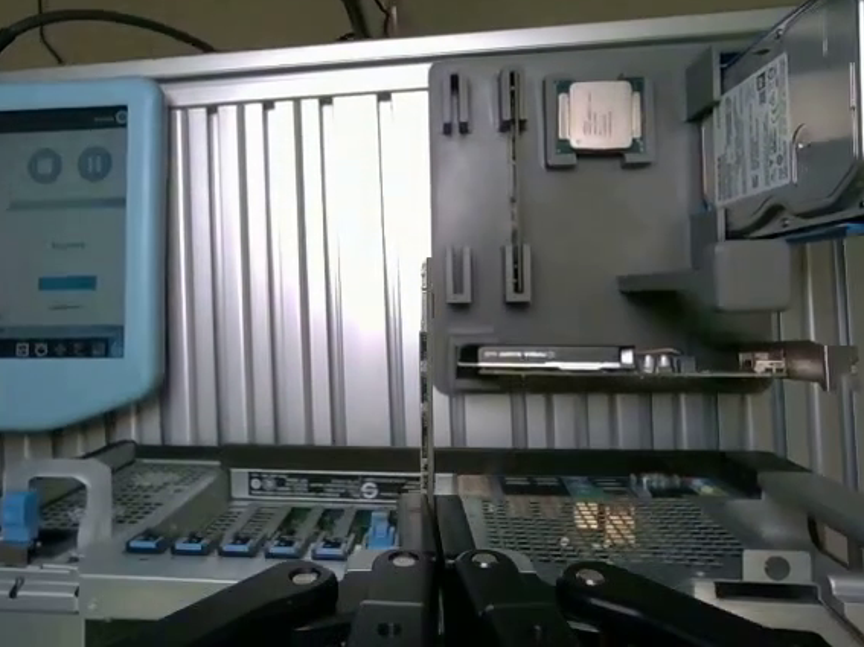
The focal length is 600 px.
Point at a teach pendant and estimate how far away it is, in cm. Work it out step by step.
Pixel: (20, 253)
Endpoints: (32, 84), (32, 430)
Size in the image = 430 - 84 = 346 px
Real size ≈ 22.4 cm
Distance = focal length * real size / size in the image = 600 * 22.4 / 346 = 38.8 cm
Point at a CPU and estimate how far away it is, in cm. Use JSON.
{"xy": [598, 116], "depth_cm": 36.5}
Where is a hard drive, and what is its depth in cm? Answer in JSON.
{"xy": [788, 116], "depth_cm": 27.5}
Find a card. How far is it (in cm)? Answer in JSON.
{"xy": [552, 358], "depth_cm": 30.7}
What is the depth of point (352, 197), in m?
0.40
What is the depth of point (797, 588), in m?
0.22
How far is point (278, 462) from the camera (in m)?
0.39
